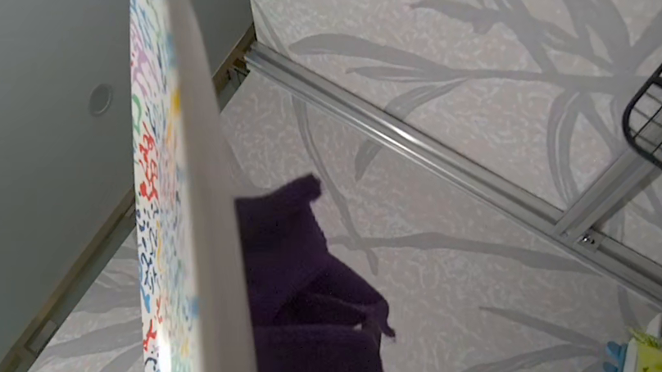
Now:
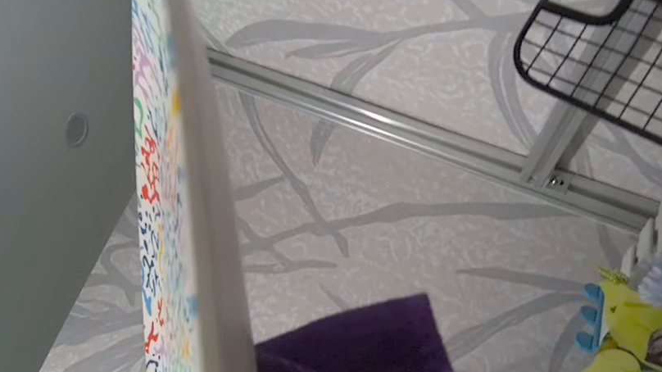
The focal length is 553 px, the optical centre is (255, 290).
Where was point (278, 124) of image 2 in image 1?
[326, 134]
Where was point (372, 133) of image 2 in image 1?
[417, 160]
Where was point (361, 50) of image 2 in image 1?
[425, 80]
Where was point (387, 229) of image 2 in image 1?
[419, 255]
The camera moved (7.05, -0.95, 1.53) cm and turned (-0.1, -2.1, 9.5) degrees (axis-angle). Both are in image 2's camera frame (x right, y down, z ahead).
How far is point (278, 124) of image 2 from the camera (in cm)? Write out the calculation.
Same point in image 1: (326, 134)
Lens distortion: small, but non-square pixels can throw off triangulation
Depth by eye ≈ 86.3 cm
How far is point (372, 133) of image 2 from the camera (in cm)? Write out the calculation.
Same point in image 1: (417, 160)
Lens distortion: small, but non-square pixels can throw off triangulation
Depth by eye ≈ 81.6 cm
